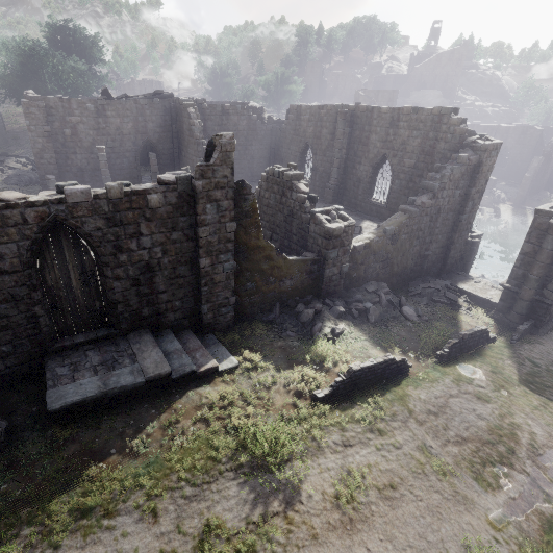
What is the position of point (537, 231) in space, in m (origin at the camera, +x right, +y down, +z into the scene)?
(11.50, -1.96, 15.37)

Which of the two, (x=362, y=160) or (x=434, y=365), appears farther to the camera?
(x=362, y=160)

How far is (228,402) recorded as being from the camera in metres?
9.63

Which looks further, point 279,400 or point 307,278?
point 307,278

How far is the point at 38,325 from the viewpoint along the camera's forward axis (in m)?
9.31

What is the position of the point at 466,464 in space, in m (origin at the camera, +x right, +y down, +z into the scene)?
(4.76, 4.76, 8.54)

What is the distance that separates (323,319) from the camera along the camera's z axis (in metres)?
13.9

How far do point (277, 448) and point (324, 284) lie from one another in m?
7.91

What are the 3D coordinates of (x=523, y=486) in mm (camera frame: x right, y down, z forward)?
(5903, 5059, 8189)

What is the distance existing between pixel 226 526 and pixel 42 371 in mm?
7407

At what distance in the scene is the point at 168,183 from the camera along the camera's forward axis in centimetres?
976

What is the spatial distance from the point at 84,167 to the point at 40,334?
1994 centimetres

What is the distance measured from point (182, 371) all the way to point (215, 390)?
1.15 metres

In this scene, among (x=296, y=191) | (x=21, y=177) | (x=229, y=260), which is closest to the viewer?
(x=229, y=260)

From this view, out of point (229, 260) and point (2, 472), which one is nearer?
point (2, 472)

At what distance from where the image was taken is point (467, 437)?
936 centimetres

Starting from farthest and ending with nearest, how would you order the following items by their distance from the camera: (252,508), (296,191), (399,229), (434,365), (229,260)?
(399,229) → (296,191) → (434,365) → (229,260) → (252,508)

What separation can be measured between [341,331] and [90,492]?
375 inches

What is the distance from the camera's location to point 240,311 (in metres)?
13.1

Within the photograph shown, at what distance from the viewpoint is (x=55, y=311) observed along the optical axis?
973cm

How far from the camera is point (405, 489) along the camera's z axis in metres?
7.72

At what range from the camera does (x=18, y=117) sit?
153ft

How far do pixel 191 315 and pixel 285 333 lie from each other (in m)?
3.72
